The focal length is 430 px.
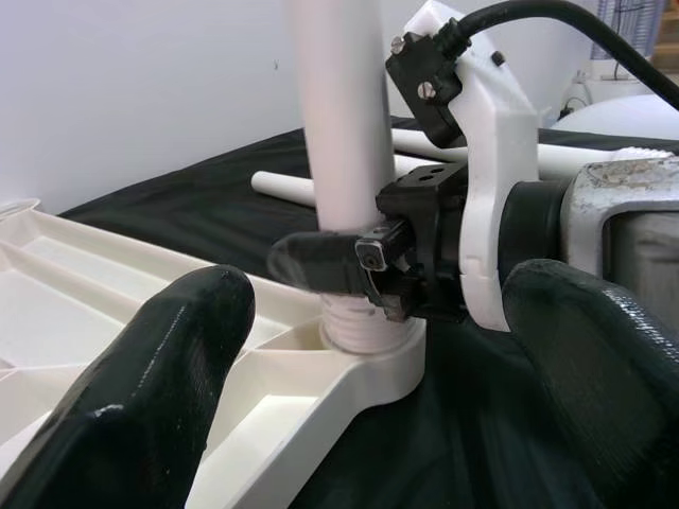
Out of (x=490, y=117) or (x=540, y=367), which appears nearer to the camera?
(x=540, y=367)

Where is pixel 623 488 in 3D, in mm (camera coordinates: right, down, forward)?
(42, 36, 65)

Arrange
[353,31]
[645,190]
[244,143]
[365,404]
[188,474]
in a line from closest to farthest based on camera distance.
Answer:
[188,474], [645,190], [353,31], [365,404], [244,143]

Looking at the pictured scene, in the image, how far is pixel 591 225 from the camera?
0.394ft

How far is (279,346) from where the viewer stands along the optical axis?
0.237m

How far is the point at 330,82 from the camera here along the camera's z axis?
0.162 metres

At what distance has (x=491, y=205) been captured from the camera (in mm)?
140

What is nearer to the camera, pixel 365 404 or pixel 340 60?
pixel 340 60

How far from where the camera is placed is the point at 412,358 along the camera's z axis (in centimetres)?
21.9

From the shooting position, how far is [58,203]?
1.691 ft

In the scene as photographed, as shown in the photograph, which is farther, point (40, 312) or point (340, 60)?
point (40, 312)

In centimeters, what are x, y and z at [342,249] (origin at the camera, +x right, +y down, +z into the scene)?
(-0.1, -0.1, 17.2)

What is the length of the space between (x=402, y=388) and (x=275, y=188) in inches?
13.23

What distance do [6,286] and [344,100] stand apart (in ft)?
1.116

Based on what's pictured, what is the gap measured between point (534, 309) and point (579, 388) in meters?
0.019

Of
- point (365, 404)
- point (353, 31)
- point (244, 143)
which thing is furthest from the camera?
point (244, 143)

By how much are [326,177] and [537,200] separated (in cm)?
8.2

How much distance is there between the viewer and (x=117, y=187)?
56.3cm

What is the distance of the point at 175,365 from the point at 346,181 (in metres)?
0.122

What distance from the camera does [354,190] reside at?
174 millimetres

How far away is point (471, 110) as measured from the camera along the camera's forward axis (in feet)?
0.475

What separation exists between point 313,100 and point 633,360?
14.1 cm

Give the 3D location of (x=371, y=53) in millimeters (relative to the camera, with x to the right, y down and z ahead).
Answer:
(10, -73, 159)
